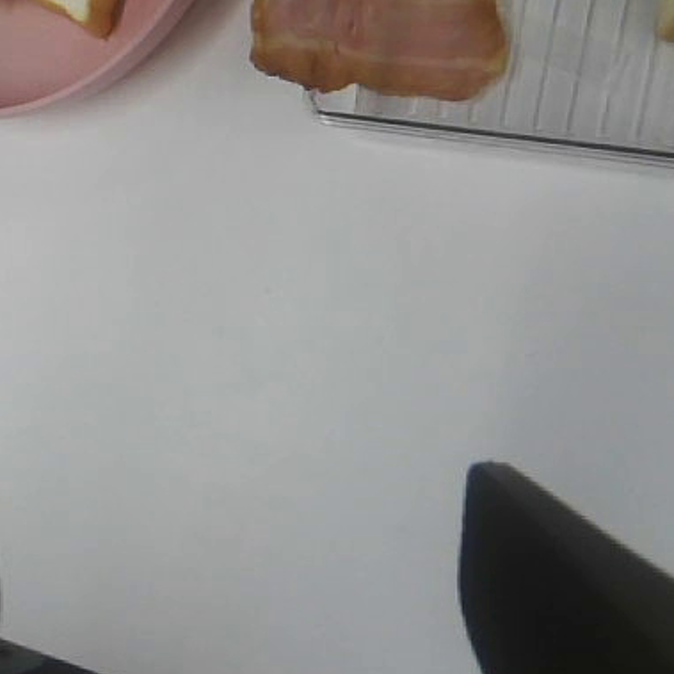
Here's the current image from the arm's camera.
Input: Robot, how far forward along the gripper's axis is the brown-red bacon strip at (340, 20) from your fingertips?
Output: 0.189m.
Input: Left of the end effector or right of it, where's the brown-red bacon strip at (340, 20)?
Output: The brown-red bacon strip at (340, 20)? right.
